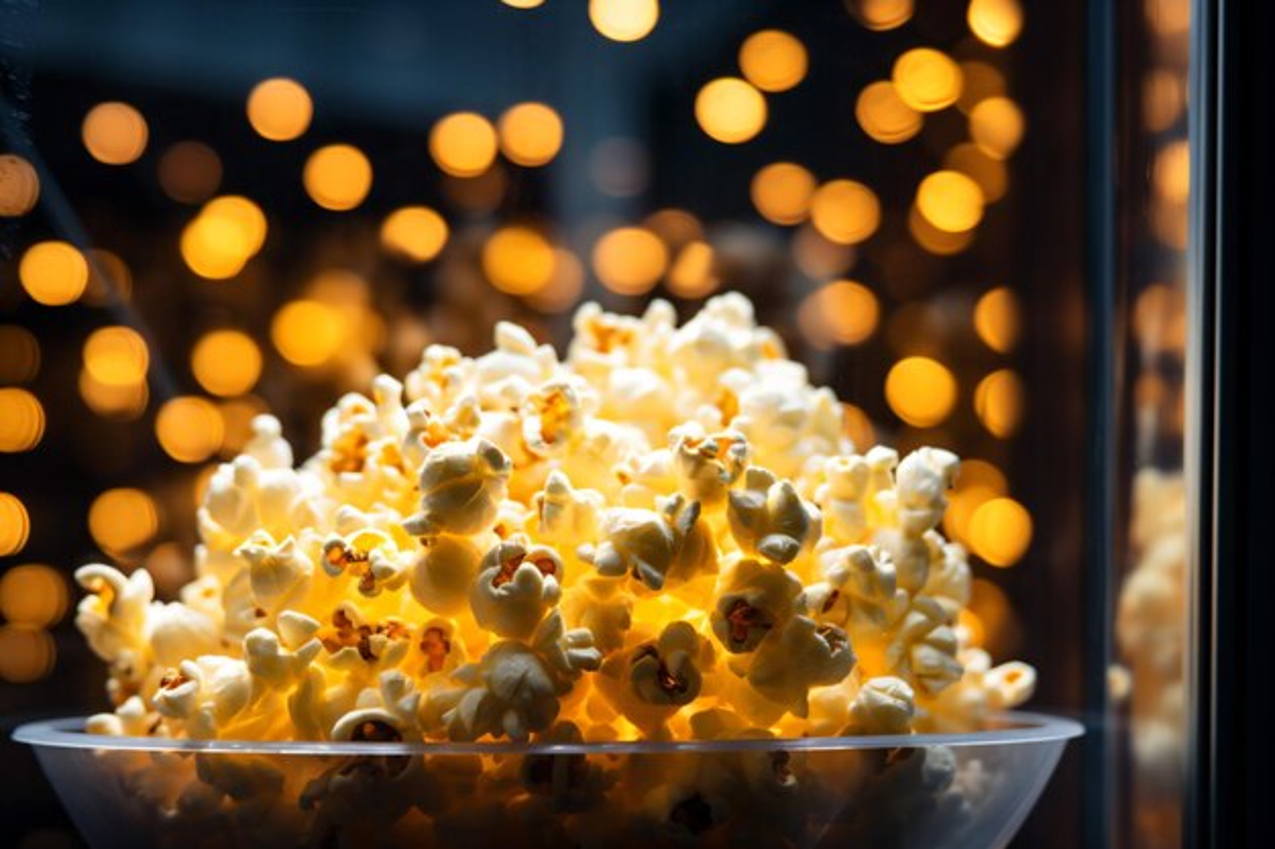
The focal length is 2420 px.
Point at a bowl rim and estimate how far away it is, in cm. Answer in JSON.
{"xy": [999, 736], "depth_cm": 57.9}
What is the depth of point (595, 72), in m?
0.701
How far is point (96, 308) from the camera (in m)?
0.684
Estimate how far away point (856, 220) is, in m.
0.723
